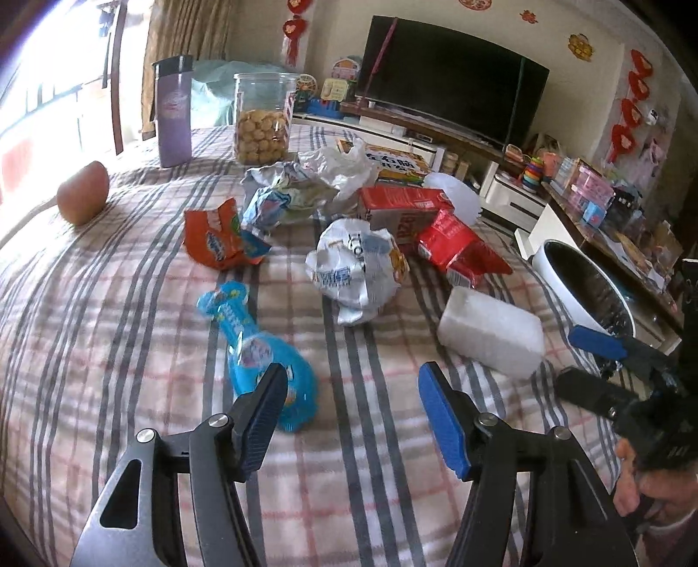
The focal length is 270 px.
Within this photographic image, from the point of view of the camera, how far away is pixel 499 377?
0.169 meters

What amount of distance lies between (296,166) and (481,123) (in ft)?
5.513

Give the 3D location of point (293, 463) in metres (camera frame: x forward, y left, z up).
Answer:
(0.118, 0.030, -0.084)

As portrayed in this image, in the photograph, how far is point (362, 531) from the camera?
0.097 meters

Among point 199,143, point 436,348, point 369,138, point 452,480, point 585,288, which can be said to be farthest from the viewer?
point 369,138

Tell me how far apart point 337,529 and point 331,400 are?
0.075m

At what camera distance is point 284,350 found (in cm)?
15.0

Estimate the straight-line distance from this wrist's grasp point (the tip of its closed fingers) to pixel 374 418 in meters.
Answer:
0.037

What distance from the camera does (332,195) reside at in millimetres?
217

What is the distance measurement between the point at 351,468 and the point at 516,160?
1784mm

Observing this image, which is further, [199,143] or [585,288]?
[199,143]

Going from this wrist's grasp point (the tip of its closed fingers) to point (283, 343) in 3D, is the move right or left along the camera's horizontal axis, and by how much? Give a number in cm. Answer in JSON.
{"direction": "left", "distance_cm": 4.0}

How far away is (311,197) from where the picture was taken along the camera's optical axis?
0.220 metres

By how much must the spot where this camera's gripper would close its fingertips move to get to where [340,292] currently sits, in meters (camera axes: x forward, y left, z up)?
(0.035, 0.007, 0.039)

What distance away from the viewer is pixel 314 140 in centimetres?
48.1

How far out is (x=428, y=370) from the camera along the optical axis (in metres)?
0.104

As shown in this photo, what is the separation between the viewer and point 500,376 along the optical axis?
0.169 metres

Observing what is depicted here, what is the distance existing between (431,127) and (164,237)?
1.660m

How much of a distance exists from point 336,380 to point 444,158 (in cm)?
168.7

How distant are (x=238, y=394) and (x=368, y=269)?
10.7 centimetres

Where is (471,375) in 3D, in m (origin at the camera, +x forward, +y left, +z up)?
(0.167, -0.081, -0.052)

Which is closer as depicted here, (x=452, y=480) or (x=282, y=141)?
(x=452, y=480)

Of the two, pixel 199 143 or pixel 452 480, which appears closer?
pixel 452 480

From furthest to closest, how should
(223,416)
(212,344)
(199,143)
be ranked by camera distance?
(199,143), (212,344), (223,416)

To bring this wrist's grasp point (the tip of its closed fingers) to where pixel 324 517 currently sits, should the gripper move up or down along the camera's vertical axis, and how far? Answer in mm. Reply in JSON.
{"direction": "down", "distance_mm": 72}

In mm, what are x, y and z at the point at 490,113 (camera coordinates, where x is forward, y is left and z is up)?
(1203, -844, 1146)

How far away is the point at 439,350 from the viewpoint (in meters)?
0.181
